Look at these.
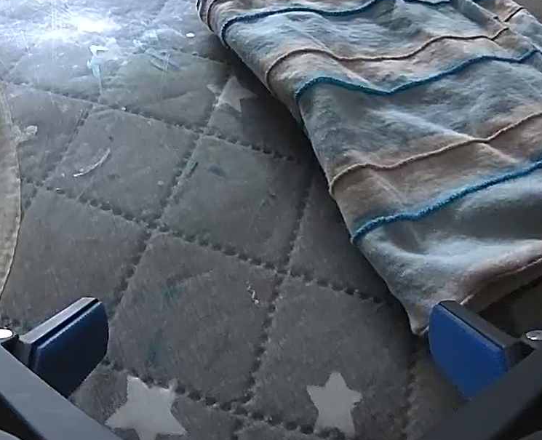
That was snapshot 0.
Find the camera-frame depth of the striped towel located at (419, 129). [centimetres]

22.0 cm from the camera.

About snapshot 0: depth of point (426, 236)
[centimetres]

The camera is 19.2 cm from point (426, 236).

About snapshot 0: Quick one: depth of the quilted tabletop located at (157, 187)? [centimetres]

Around 21.5 cm.

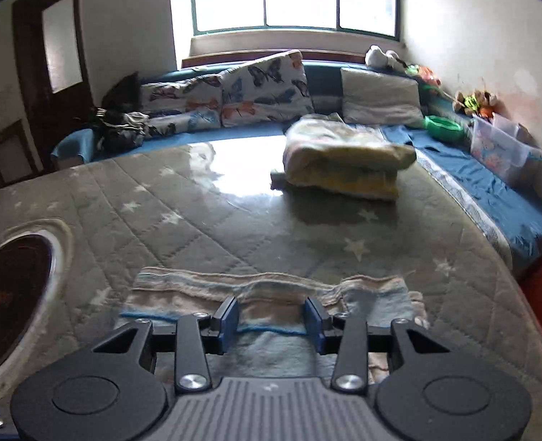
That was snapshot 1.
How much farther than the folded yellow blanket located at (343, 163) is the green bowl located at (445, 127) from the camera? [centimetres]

Something like 101.4 cm.

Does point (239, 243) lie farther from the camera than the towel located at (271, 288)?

Yes.

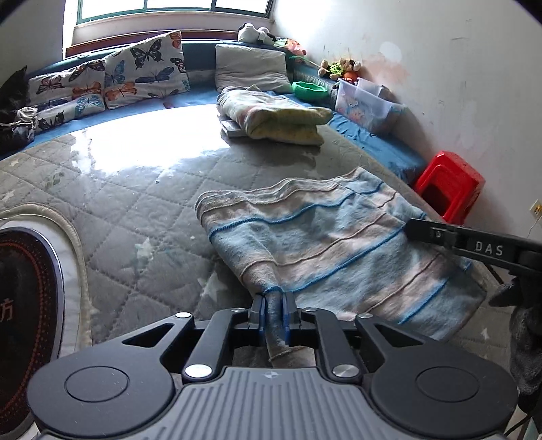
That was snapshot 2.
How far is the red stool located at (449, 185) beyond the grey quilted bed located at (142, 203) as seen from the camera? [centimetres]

The red stool located at (449, 185) sits 80.5 cm further back.

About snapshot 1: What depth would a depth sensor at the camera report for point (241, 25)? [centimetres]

Somewhere near 209.4 cm.

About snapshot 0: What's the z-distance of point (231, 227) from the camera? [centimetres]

About 20.8 cm from the camera.

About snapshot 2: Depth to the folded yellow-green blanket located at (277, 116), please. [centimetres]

Estimated at 34.6 cm.

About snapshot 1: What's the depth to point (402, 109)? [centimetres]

The depth is 156.0 cm.

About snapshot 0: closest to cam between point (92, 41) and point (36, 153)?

Point (36, 153) is nearer.

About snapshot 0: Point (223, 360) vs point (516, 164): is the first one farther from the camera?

No.

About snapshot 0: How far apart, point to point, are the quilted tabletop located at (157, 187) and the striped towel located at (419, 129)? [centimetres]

About 11.1 cm, straight-line.

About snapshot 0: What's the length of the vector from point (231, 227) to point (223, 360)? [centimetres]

It comes to 5.5 cm.

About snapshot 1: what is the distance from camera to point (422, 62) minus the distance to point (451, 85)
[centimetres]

Point (422, 62) is 30.3 cm farther back.

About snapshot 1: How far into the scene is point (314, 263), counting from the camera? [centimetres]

21.7 cm.

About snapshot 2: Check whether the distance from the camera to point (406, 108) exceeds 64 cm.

Yes.

